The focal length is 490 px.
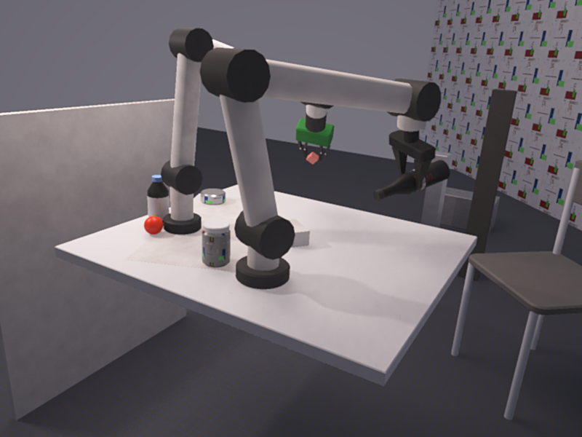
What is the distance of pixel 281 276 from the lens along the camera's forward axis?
1085 millimetres

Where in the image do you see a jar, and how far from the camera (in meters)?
(216, 243), 1.146 meters

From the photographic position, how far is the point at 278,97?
99.2cm

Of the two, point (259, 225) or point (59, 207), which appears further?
point (59, 207)

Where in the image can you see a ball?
[153,225]

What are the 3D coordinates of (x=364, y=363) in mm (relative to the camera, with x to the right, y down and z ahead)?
(129, 251, 847)

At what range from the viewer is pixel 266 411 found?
5.599 feet

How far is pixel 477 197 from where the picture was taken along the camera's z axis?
2.661m

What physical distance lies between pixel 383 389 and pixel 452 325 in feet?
2.098

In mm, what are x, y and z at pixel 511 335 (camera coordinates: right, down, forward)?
(1026, 543, 2263)

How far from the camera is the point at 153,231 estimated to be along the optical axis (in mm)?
1327

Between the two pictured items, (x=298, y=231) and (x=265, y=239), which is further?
(x=298, y=231)

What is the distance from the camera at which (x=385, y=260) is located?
4.165 feet

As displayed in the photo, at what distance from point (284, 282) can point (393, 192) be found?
0.434 m

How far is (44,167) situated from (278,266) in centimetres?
86.5

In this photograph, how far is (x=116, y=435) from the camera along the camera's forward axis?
5.139 feet

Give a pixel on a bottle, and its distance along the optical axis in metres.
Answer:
(409, 181), 1.333 metres

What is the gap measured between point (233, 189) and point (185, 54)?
664 mm

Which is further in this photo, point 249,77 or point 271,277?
point 271,277

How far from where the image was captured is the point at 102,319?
1832 mm
